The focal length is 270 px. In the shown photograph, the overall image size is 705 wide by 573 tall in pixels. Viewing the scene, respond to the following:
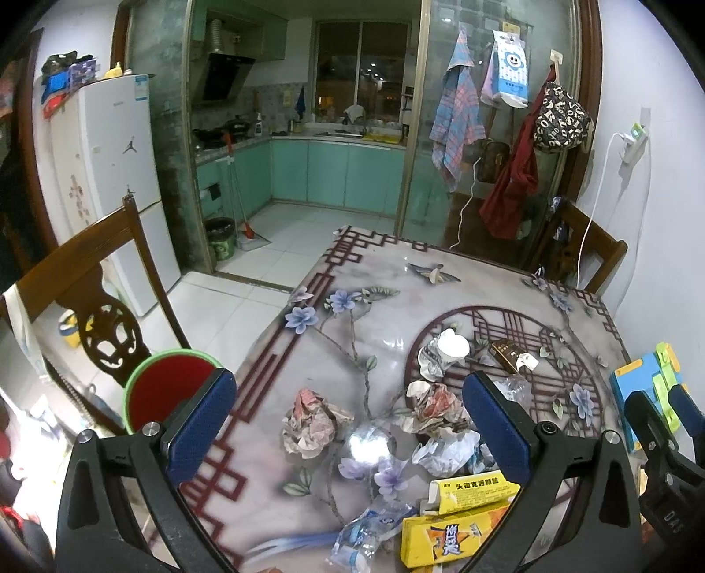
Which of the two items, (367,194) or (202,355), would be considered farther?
(367,194)

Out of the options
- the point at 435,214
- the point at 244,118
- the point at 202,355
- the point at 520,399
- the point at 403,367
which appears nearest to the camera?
the point at 520,399

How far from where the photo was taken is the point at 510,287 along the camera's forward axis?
599 mm

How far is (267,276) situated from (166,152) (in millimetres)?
1092

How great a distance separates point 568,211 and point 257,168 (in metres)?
2.479

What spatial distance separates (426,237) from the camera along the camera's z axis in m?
1.271

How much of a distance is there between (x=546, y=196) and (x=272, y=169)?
2504 millimetres

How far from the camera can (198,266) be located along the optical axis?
1750 mm

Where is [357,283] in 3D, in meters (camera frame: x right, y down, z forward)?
(0.020, -0.013, 0.562)

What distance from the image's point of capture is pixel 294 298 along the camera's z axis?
1.678ft

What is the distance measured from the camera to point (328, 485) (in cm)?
25.7

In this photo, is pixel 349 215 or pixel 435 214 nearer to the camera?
pixel 435 214

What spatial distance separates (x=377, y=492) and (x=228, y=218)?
2040 mm

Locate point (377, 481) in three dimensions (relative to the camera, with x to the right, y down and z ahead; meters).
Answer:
(0.036, 0.229, 0.264)

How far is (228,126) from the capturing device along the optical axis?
6.525 feet

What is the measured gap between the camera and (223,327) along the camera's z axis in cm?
138.4

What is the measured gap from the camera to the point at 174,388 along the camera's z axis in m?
0.494
